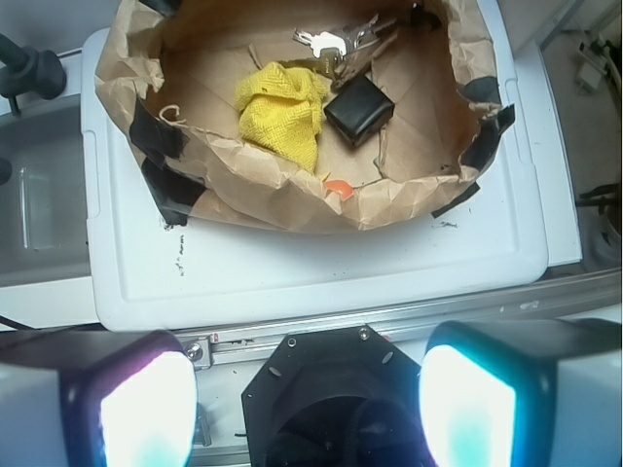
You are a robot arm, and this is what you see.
Locate the wallet and estimate the distance from the camera (mm). Write "N/A" for anything that's not in the picture.
=> (358, 110), 257 mm
Depth of the spot at pixel (235, 73) from the viewer? Tell me briefly.
=> Around 282 mm.
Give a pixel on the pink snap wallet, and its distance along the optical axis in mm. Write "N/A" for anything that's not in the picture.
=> N/A
